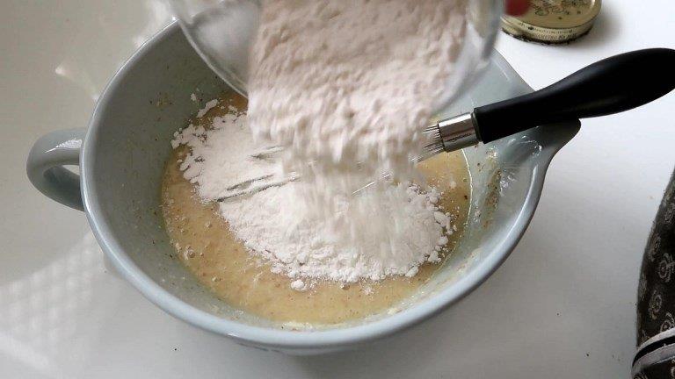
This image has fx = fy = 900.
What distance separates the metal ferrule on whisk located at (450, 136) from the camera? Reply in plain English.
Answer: The metal ferrule on whisk located at (450, 136) has a depth from the camera of 19.2in.
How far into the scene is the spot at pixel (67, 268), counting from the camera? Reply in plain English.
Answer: The spot at pixel (67, 268) has a depth from the camera of 22.1in.
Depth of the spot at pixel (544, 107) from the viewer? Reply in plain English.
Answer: In camera coordinates, the spot at pixel (544, 107) has a depth of 18.4in.
